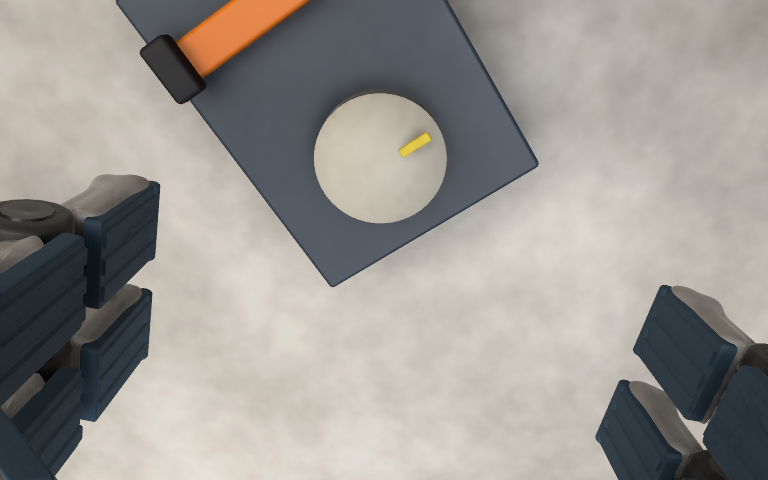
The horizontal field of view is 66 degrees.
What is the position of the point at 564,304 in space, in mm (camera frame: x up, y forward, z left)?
(-36, 328, -100)

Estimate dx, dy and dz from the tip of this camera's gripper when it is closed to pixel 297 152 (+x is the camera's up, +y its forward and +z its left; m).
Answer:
(0.057, 0.104, 0.040)

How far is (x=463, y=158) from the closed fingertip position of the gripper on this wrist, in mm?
122

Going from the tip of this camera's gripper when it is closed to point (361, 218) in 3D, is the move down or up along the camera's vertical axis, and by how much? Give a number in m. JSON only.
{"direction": "up", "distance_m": 0.029}

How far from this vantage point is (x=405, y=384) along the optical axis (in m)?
0.349

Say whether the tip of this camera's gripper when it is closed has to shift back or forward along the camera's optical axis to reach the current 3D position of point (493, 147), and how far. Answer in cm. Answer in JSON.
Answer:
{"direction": "forward", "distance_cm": 10.2}

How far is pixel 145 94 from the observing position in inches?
11.32

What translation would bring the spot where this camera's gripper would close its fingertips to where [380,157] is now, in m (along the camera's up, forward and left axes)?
(0.052, 0.082, 0.004)

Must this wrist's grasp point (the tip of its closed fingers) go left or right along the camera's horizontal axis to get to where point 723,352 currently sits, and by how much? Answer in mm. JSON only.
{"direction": "right", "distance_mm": 65}

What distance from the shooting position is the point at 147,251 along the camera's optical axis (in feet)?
0.439

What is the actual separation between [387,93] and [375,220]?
52 mm

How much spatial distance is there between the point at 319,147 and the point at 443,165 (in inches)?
1.99

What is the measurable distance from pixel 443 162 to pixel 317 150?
0.168 feet

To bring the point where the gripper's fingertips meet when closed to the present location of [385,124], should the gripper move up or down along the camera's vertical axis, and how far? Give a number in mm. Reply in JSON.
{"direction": "up", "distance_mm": 64}

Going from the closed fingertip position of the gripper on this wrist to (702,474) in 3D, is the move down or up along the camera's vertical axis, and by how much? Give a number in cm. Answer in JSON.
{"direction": "down", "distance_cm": 2.9}

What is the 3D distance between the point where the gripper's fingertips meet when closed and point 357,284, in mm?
178

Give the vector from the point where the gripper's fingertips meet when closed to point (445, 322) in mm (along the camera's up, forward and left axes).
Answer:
(-27, 185, -32)

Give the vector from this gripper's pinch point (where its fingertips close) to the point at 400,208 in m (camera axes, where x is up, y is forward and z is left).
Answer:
(0.033, 0.094, -0.004)

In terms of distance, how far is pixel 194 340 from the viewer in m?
0.339

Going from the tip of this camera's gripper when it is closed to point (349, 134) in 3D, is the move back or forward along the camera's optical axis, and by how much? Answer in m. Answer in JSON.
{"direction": "forward", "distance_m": 0.081}
